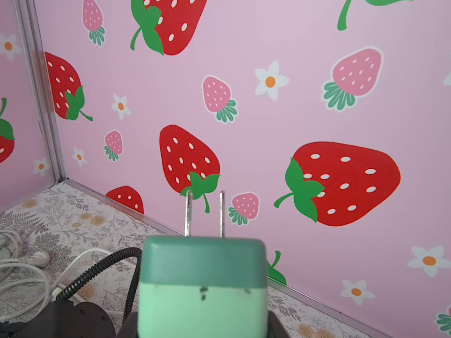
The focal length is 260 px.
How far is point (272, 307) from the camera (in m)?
0.574
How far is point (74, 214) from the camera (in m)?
0.749
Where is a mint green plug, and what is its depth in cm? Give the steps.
Pixel: (203, 278)
Opposite edges: (138, 323), (267, 327)
Apparent size = √((267 - 138)² + (327 - 323)²) = 129 px
Actual size ≈ 3.8 cm
Depth = focal length × actual size / apparent size = 260 × 3.8 / 129 = 7.7 cm
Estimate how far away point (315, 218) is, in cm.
54.4
